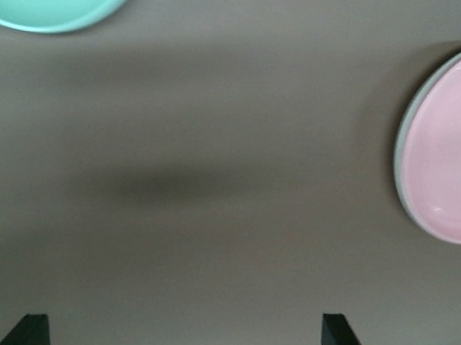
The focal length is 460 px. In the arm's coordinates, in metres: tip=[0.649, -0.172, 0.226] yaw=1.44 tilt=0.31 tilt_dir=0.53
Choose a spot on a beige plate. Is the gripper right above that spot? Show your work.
Beige plate: at (403, 171)
Where the gripper would land: (147, 136)
Offset right in the image ≈ 0.224 m
Offset up in the image ≈ -0.045 m
Image right, in the arm's axes = (cos(yaw), sin(yaw)) = (cos(1.44), sin(1.44)) = (0.130, 0.991)
Image up, in the arm's axes = (-sin(yaw), cos(yaw)) = (-0.991, 0.130)
Move = offset right × image right + offset up × image up = 0.224 × (0.130, 0.991) + (-0.045) × (-0.991, 0.130) = (0.074, 0.216) m
Target = tip + move = (0.649, -0.172) + (0.074, 0.216) = (0.723, 0.044) m
Length of the move = √(0.074² + 0.216²) = 0.228 m
Lined up (within 0.02 m)? 0.228 ≥ 0.02, so no
